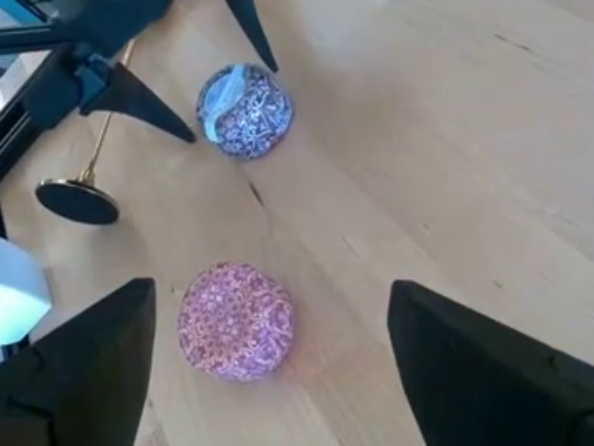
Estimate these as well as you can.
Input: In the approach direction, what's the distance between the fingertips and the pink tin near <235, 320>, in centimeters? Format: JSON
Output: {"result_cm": 14.9}
